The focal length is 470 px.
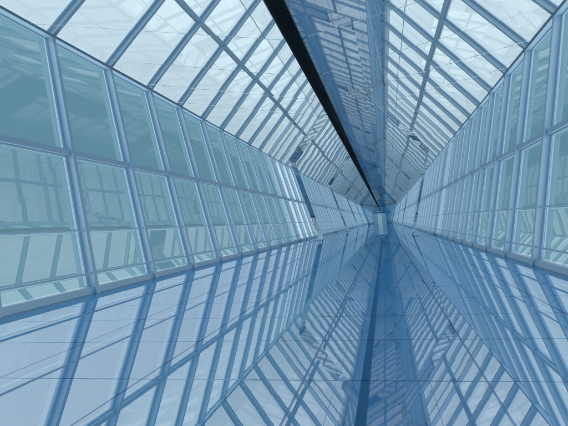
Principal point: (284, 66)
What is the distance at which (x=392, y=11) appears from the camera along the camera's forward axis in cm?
712

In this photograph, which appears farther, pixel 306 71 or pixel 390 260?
pixel 390 260

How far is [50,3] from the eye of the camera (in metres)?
7.15

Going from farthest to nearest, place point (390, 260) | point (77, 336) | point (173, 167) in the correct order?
point (173, 167)
point (390, 260)
point (77, 336)

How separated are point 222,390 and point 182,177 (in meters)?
10.3

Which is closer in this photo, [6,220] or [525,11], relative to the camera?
[525,11]

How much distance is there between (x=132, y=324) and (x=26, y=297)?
42287mm

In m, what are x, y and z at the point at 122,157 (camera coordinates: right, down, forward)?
(-3.42, 1.93, 9.98)

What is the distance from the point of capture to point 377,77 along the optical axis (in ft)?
33.4

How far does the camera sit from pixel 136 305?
228 inches

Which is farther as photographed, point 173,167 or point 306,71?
point 173,167

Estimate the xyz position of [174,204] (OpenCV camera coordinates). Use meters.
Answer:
(-2.69, 3.40, 11.55)

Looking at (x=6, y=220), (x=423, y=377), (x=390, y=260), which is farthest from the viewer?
(x=6, y=220)

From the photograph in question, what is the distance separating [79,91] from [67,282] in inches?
646

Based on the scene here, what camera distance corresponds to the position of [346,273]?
823 centimetres

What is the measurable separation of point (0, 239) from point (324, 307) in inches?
1802

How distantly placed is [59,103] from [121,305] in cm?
401

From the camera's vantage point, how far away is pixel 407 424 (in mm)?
2067

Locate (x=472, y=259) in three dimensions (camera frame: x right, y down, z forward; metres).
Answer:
(3.81, 3.90, 9.47)

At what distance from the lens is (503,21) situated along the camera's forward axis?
879 centimetres

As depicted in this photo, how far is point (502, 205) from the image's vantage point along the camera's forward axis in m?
21.1

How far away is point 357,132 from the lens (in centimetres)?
1562

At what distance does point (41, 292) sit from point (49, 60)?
37544 millimetres
